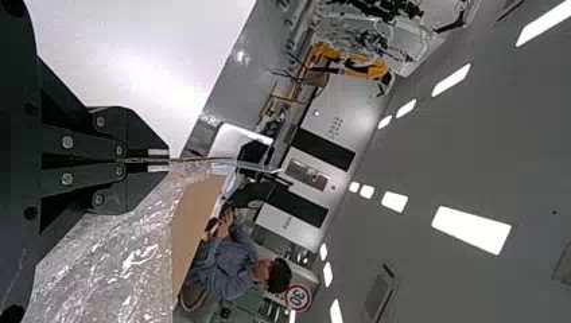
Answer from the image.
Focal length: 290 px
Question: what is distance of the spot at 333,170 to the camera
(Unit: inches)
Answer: 329.5 in.

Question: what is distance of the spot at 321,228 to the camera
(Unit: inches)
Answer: 333.5 in.

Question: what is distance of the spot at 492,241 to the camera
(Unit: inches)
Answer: 98.6 in.

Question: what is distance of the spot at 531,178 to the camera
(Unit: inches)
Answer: 96.1 in.

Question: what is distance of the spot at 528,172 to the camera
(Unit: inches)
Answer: 98.7 in.

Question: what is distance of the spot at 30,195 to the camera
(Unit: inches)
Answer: 4.0 in.

